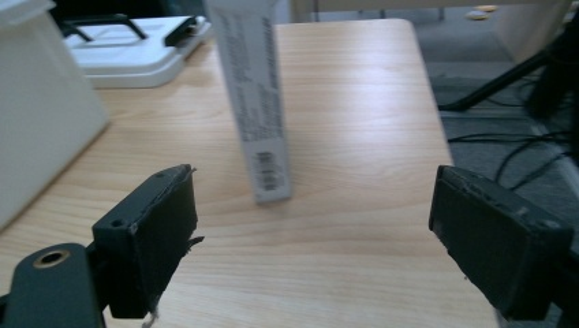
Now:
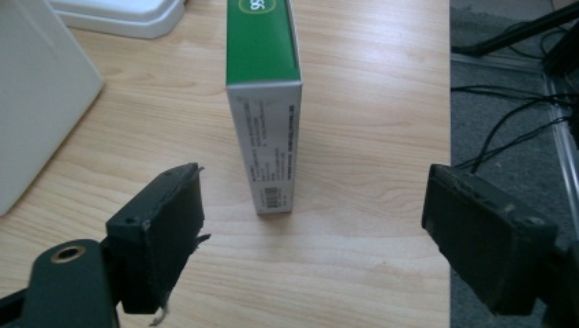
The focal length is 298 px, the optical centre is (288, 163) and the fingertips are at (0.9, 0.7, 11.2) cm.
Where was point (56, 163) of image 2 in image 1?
[56, 186]
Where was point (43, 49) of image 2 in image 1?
[56, 79]
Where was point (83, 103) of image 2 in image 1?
[88, 133]
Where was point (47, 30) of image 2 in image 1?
[62, 64]
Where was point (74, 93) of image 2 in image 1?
[80, 123]
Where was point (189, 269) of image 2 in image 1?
[185, 263]
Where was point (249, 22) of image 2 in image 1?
out of view
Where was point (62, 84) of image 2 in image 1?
[69, 111]
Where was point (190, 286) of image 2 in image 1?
[185, 279]
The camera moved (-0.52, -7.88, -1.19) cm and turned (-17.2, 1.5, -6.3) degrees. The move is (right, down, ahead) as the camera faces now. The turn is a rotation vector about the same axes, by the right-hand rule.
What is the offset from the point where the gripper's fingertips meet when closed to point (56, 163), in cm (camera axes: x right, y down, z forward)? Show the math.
In image 1: (56, 186)
Lens distortion: small
Without the rotation = (56, 186) rotated by (17.2, -1.5, 6.3) degrees = (38, 67)
Shift in y = 67 - 163 = -96 px
Pixels from centre = 67 - 163 = -96 px
Depth = (focal length × move down - pixels from centre × move ahead) / shift = (298 × (-7.88) - (-96) × (-1.19)) / (-96) = (-2348.24 - 114.24) / (-96) = -2462.48 / (-96) = 25.7 cm
Right of the camera ≈ -20.3 cm
Down from the camera ≈ 0.0 cm
From the fingertips = (right, down, depth) - fingertips = (-20.3, 0.0, 25.7) - (0.9, 0.7, 11.2) = (-21.2, -0.7, 14.5) cm
Between the fingers? no
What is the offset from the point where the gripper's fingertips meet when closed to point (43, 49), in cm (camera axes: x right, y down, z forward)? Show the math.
In image 1: (56, 79)
Lens distortion: small
Without the rotation = (56, 79) rotated by (17.2, -1.5, 6.3) degrees = (21, -66)
Shift in y = -66 - 49 = -115 px
Pixels from centre = -66 - 163 = -229 px
Depth = (focal length × move down - pixels from centre × move ahead) / shift = (298 × (-7.88) - (-229) × (-1.19)) / (-115) = (-2348.24 - 272.51) / (-115) = -2620.75 / (-115) = 22.8 cm
Right of the camera ≈ -19.0 cm
Down from the camera ≈ -8.8 cm
From the fingertips = (right, down, depth) - fingertips = (-19.0, -8.8, 22.8) - (0.9, 0.7, 11.2) = (-19.9, -9.5, 11.6) cm
Between the fingers? no
